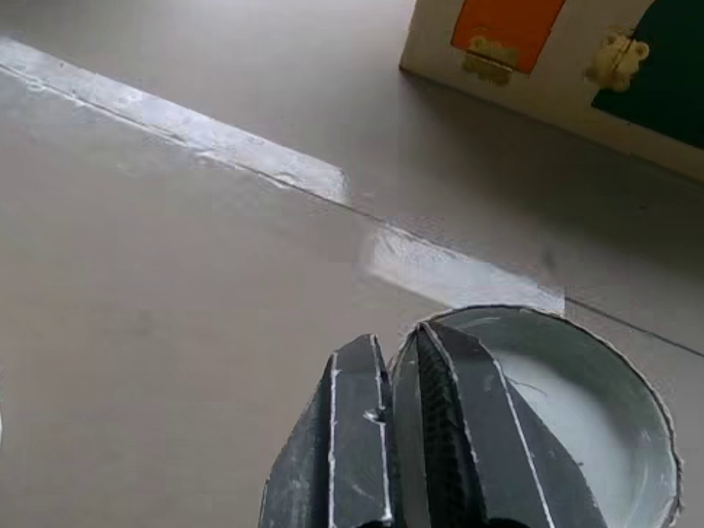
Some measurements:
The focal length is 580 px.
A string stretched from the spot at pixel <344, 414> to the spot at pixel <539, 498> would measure 2.4 cm.
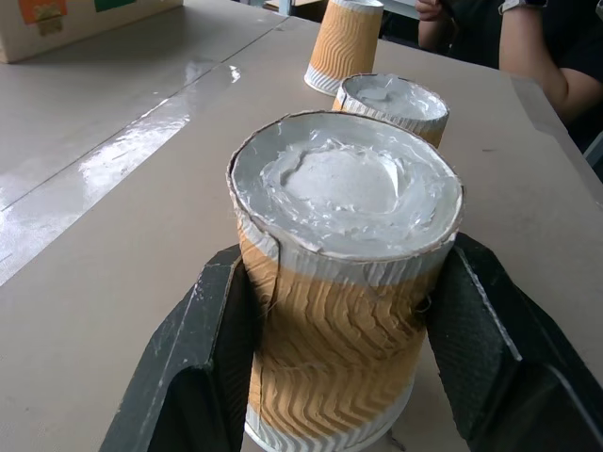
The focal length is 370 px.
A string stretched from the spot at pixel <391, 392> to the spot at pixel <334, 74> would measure 33.9 cm.
